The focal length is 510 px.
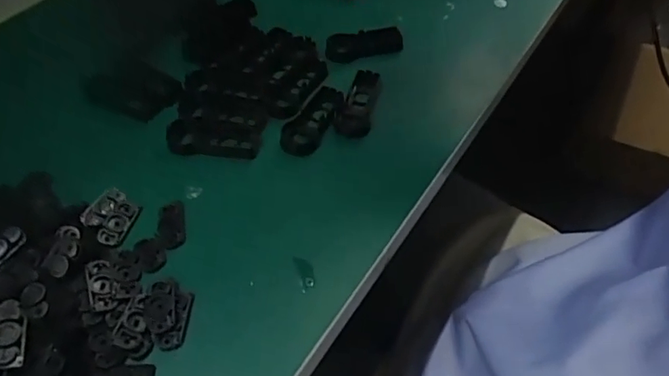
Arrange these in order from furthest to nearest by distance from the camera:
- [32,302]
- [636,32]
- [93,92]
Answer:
[636,32], [93,92], [32,302]

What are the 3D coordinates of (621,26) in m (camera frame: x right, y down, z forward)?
(0.445, -0.251, 0.794)

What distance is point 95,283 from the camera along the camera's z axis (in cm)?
24.8

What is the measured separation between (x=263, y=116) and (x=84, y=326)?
0.16m

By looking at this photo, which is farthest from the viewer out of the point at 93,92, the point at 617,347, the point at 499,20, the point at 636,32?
the point at 636,32

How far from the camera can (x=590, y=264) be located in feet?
1.31

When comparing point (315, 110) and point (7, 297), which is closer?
point (7, 297)

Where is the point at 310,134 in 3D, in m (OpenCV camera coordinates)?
(-0.015, -0.033, 0.314)

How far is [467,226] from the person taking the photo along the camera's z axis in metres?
0.51

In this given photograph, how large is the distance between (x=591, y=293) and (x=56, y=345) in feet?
1.08

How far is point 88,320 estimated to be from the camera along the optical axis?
0.24 m

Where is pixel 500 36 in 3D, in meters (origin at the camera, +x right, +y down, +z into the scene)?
(0.142, -0.131, 0.440)

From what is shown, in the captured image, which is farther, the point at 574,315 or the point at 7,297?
the point at 574,315

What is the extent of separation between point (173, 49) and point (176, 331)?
8.25 inches

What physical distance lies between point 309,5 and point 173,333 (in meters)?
0.29

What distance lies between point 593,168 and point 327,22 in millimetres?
734

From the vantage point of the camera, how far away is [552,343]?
31.8 cm

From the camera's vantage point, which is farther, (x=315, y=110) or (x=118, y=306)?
(x=315, y=110)

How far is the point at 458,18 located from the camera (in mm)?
400

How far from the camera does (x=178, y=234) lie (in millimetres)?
273

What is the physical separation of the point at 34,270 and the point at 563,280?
35.0cm

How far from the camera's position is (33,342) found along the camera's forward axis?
0.23 meters

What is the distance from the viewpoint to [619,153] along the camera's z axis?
95.4cm
